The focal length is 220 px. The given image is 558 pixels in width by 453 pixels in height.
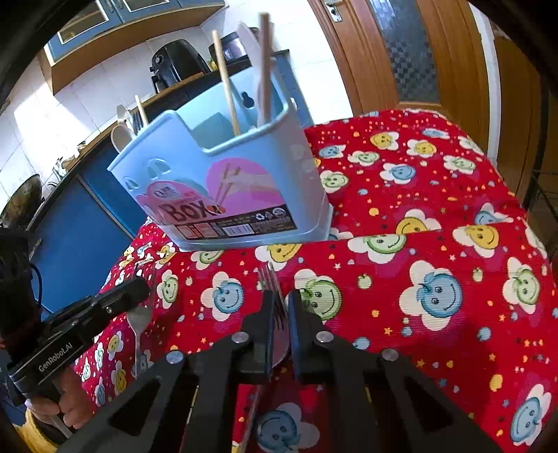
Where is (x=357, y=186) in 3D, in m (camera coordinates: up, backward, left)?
(0.056, -0.201, -0.079)

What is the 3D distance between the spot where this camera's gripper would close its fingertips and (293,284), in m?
0.018

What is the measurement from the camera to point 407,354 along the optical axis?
0.283 ft

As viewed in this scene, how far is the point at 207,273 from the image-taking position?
0.588 feet

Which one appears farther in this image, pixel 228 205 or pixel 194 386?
pixel 228 205

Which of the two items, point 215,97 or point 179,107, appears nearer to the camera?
point 215,97

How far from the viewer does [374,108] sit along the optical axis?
990 millimetres

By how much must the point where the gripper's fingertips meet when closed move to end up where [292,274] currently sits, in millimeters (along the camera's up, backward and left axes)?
(14, -18, -8)

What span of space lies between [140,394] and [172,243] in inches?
10.37

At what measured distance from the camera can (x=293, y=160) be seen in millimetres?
125

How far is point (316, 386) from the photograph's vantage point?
0.317 feet

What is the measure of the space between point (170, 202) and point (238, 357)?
0.136 m

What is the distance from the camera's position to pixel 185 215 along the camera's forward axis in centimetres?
17.2

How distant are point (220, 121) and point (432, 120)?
289 mm

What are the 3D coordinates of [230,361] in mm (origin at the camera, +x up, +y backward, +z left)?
(-41, -64, 17)

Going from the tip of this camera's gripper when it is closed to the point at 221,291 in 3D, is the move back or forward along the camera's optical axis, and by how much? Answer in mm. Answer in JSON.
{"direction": "forward", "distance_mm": 37}

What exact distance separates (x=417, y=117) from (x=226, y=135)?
27.8 cm

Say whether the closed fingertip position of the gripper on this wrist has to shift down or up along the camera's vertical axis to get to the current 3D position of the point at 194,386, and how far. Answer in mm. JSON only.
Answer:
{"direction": "down", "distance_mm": 17}

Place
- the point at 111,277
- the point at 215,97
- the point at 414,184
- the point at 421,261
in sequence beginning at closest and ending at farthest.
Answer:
1. the point at 421,261
2. the point at 215,97
3. the point at 414,184
4. the point at 111,277

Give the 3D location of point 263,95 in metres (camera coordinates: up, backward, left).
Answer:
(0.092, -0.111, 0.010)

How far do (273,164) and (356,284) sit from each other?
8.7cm

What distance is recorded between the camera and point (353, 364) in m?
0.062

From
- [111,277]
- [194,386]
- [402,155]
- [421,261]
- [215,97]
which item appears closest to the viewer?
[194,386]

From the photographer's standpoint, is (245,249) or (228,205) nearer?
(228,205)

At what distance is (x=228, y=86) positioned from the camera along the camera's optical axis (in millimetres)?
128

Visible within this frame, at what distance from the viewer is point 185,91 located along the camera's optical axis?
56.9 centimetres

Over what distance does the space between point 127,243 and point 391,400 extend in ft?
2.375
